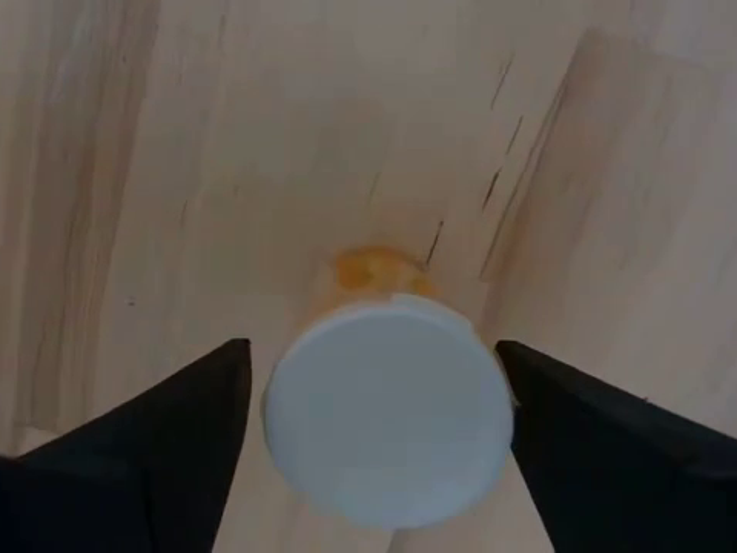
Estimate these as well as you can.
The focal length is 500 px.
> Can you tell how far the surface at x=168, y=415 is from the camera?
~7 cm.
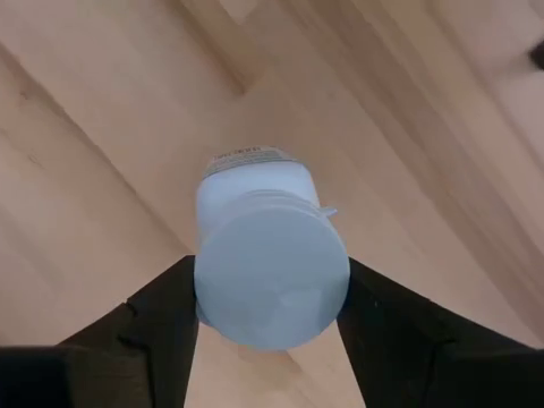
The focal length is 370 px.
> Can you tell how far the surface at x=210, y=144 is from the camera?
~19 cm.
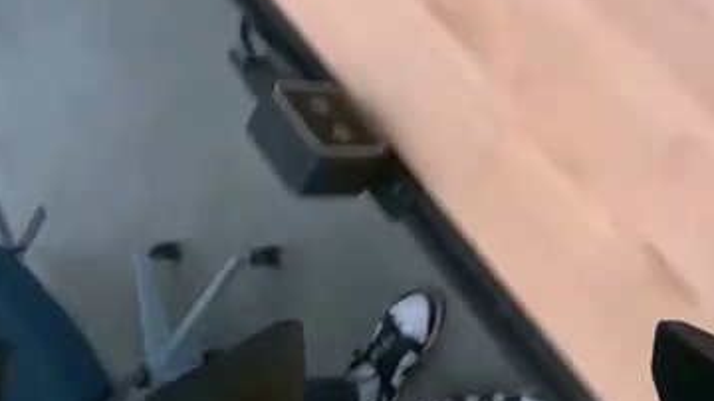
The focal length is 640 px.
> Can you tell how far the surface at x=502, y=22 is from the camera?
~27 cm.
